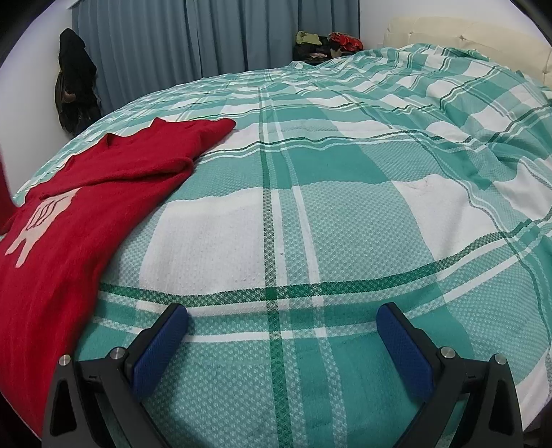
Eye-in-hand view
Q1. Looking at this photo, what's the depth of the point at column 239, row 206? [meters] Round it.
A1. Approximately 0.14 m.

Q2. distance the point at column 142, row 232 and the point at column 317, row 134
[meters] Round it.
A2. Roughly 0.20 m.

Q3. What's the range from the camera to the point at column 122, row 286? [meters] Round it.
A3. Roughly 0.10 m.

